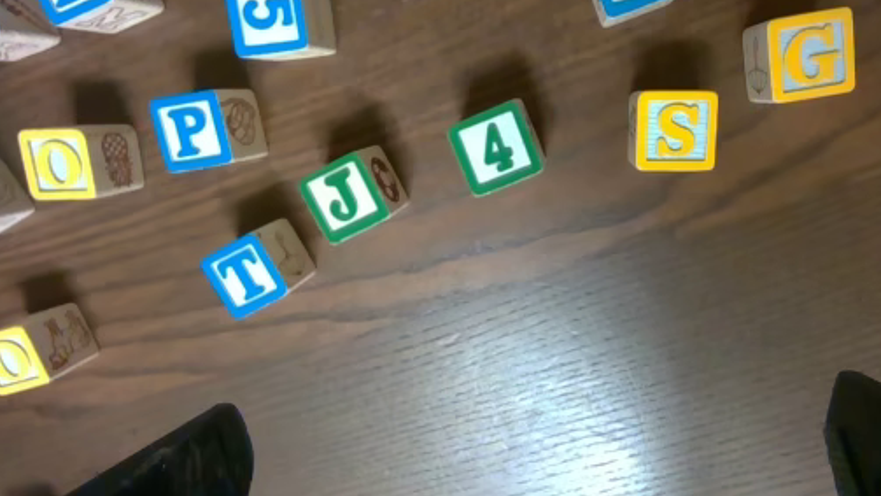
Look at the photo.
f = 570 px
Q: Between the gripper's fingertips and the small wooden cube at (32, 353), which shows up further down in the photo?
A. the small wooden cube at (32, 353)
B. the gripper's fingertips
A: B.
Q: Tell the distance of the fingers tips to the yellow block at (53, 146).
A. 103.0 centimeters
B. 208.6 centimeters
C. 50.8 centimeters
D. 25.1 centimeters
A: D.
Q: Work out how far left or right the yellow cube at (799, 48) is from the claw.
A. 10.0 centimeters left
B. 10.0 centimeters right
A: B.
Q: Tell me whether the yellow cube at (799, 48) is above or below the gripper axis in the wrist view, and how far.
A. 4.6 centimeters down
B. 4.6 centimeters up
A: B.
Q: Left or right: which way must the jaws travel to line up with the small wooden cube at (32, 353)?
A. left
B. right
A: A.
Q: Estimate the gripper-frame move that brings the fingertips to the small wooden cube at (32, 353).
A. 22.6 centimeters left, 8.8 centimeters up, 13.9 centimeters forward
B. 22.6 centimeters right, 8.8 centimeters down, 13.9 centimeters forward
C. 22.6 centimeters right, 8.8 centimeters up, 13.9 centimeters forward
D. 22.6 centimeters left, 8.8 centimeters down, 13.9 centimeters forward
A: D.
